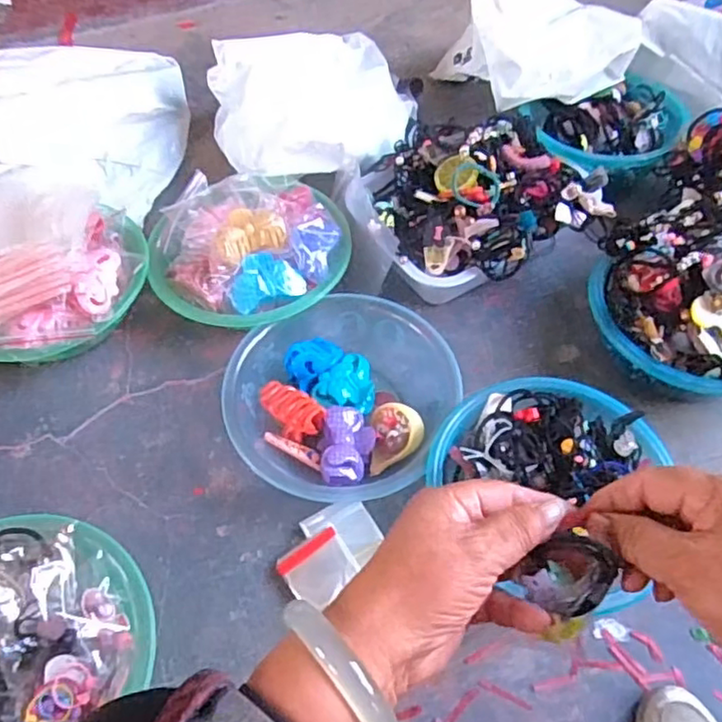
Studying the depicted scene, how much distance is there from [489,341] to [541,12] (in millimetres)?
510

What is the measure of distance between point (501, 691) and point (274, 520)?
33.3 cm

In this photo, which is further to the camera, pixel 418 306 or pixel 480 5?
pixel 480 5

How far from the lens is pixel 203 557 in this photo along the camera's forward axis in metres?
0.627

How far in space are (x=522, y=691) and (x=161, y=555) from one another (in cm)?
43.1

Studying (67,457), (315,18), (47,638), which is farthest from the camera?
(315,18)

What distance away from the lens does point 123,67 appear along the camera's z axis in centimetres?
97.6

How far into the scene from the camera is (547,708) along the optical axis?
27.96 inches

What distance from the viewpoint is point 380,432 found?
2.163ft

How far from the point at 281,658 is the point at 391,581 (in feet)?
0.189

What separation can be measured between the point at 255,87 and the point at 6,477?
0.579 m

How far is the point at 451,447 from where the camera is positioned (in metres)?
0.608

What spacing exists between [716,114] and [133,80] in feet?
2.613

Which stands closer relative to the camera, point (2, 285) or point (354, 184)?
point (2, 285)

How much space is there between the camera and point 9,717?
0.479m

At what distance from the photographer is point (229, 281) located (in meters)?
0.714

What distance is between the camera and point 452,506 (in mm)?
312

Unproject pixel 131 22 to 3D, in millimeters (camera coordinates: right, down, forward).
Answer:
(-430, -633, 1194)

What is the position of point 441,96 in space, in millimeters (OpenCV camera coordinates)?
(136, -446, 1077)

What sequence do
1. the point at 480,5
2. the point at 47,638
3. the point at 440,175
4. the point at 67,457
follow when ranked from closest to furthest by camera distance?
the point at 47,638 < the point at 67,457 < the point at 440,175 < the point at 480,5

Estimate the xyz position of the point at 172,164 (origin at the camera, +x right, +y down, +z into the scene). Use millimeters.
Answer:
(-274, -286, 929)

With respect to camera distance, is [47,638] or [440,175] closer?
[47,638]

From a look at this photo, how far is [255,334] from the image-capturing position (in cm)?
68.8
